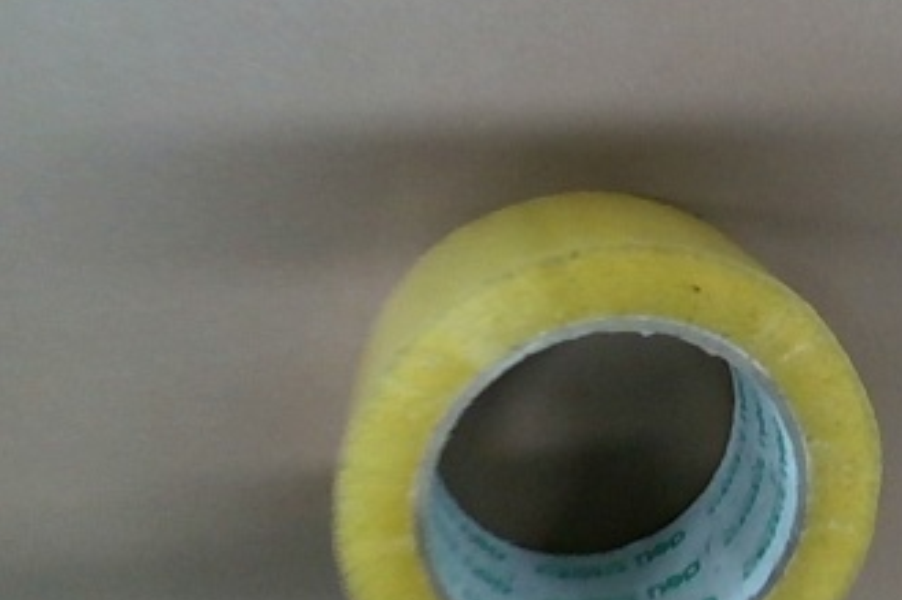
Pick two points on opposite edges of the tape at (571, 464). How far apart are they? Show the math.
True size ≈ 10.9 cm
Edge pixels: (352, 414), (871, 533)
Size in the image = √((871 − 352)² + (533 − 414)²) = 532 px
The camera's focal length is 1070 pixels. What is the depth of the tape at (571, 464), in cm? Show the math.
Depth = focal length × true size / size in the image = 1070 × 10.9 / 532 = 21.9 cm
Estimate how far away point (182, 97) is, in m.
0.220
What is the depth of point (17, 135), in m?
0.217
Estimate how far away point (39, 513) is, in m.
0.238
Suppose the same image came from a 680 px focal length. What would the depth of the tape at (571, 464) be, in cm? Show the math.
Depth = focal length × true size / size in the image = 680 × 10.9 / 532 = 13.9 cm
